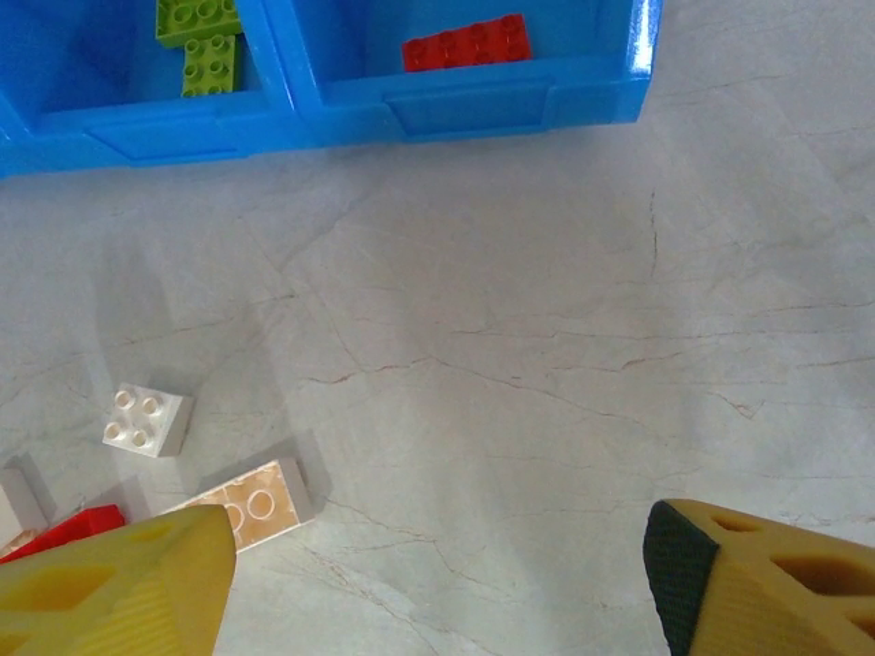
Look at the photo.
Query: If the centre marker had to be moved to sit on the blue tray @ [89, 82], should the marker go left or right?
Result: Left
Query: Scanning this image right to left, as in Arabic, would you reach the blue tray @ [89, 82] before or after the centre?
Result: After
